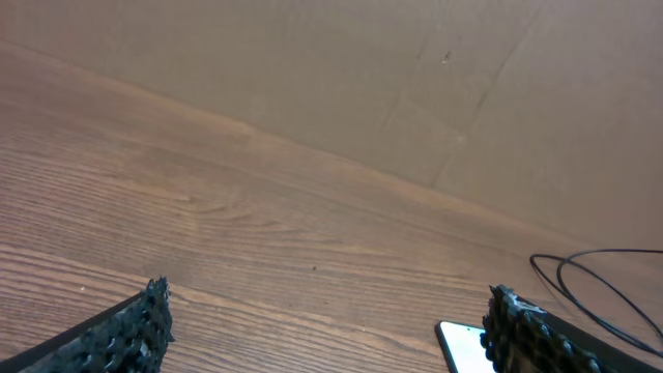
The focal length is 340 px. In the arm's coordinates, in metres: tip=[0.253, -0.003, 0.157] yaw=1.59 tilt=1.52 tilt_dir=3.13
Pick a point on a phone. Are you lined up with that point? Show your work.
Phone: at (461, 347)
Where the gripper would land if it went straight down: below the picture
Gap right in the picture: about 0.206 m
Gap up in the picture: about 0.143 m
Picture right, in the arm's axes = (cos(yaw), sin(yaw)) = (cos(1.59), sin(1.59)) = (-0.019, 1.000)
Picture up, in the arm's axes = (-sin(yaw), cos(yaw)) = (-1.000, -0.019)
Move = gap right * picture right + gap up * picture up = 0.206 * (-0.019, 1.000) + 0.143 * (-1.000, -0.019) = (-0.147, 0.203) m
New position = tip + move = (0.253, -0.003) + (-0.147, 0.203) = (0.106, 0.200) m
Distance to move = sqrt((-0.147)^2 + 0.203^2) = 0.251 m
Lined up (within 0.02 m)? 0.251 >= 0.02, so no
